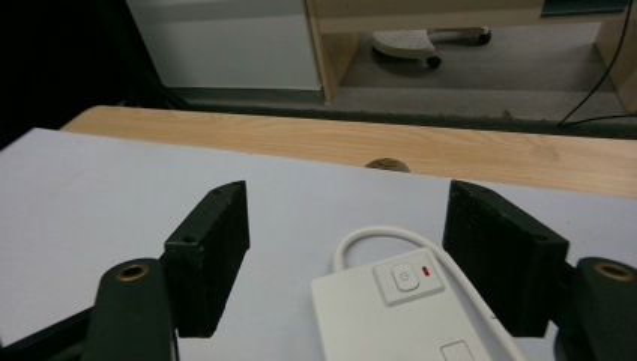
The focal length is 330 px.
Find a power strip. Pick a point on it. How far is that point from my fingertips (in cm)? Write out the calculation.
Where the fingertips would meet: at (343, 199), depth ≈ 11.2 cm
Power strip: at (388, 307), depth ≈ 19.6 cm
Ahead = object depth - fingertip depth = 19.6 - 11.2 = 8.4 cm
Right of the fingertips ≈ 3.4 cm
Down from the fingertips ≈ 7.0 cm
Total distance = √(ahead² + right² + down²) = √(8.4² + 3.4² + 7.0²) = 11.5 cm
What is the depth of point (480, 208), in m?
0.086
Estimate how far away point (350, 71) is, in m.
1.811
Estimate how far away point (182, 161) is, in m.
0.383
